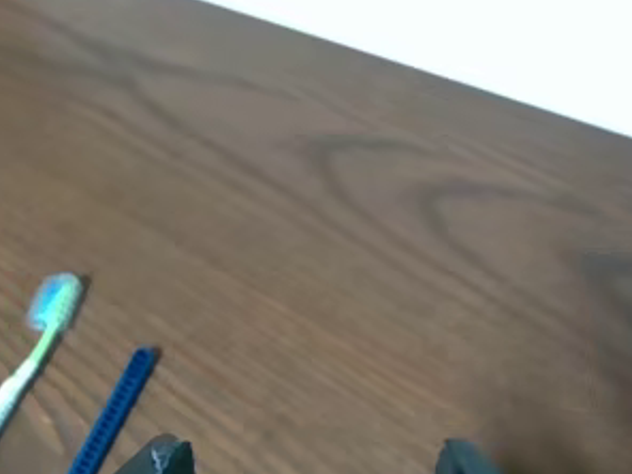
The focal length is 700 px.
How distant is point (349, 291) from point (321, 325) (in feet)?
0.090

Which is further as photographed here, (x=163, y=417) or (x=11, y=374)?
(x=11, y=374)

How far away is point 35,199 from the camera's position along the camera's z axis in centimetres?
49.9

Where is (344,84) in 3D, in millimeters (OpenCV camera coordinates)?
(21, -113, 514)

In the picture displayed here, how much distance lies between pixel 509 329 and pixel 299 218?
149 millimetres

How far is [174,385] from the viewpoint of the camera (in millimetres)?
397

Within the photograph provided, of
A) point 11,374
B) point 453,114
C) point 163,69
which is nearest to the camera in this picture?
point 11,374

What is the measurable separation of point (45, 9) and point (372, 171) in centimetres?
37.2

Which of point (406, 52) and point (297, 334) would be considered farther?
point (406, 52)

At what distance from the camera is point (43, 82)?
572 mm

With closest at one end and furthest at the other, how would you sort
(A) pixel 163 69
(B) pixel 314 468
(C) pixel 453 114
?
(B) pixel 314 468, (C) pixel 453 114, (A) pixel 163 69

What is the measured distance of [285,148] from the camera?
487mm

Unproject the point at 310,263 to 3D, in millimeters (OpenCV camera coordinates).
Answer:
(-3, 17, 430)

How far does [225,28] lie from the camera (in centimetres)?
57.4

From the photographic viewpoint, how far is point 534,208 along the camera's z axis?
0.427 metres

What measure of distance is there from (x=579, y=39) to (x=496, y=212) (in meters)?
0.112

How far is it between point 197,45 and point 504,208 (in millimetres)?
289

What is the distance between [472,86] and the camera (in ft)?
1.615

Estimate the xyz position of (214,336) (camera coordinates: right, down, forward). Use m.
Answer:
(-0.060, 0.059, 0.412)

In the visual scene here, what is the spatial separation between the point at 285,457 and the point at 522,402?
0.418 ft

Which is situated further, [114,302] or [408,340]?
[114,302]

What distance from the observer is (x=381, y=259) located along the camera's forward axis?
0.424 meters

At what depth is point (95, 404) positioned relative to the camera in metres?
0.398
